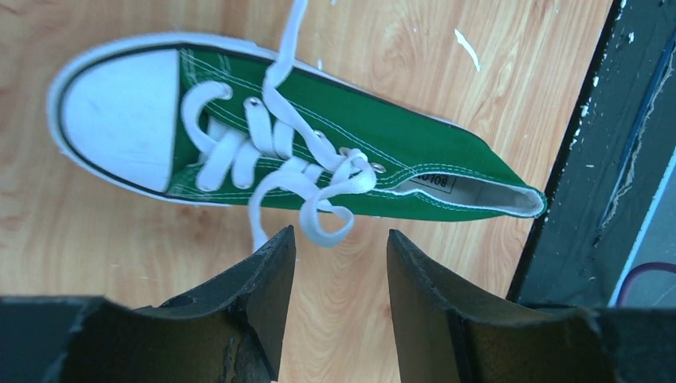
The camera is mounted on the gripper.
Where should a highlight box go to cover the white toe cap seen at (x=120, y=97), right or left?
A. left
B. right
A
If one sentence says the shoe is not left of centre and another says the shoe is not right of centre, which sentence is correct, the second or the first?
A. the first
B. the second
B
